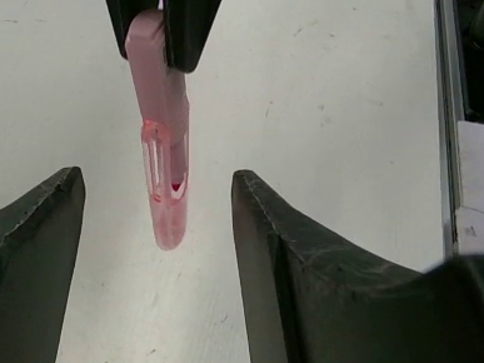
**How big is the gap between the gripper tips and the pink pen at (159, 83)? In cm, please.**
3.5

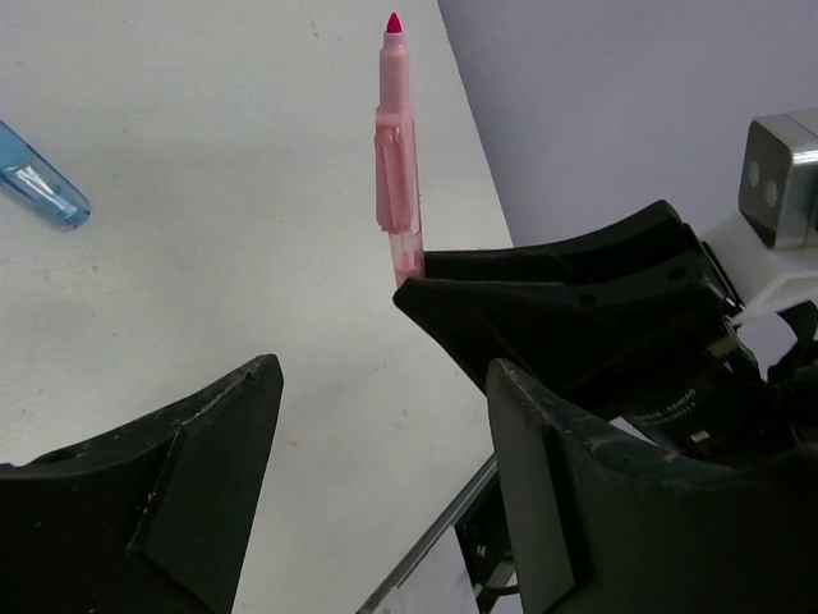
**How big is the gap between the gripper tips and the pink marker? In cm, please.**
8.3

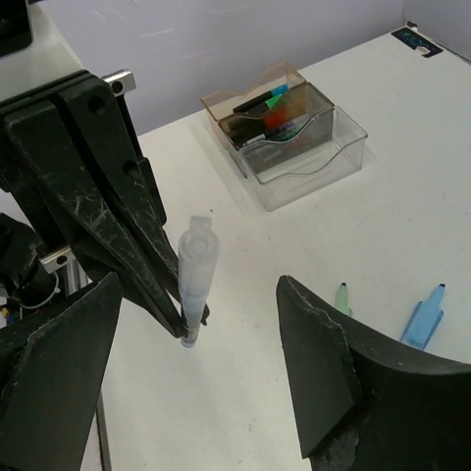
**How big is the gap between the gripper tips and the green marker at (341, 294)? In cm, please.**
34.8

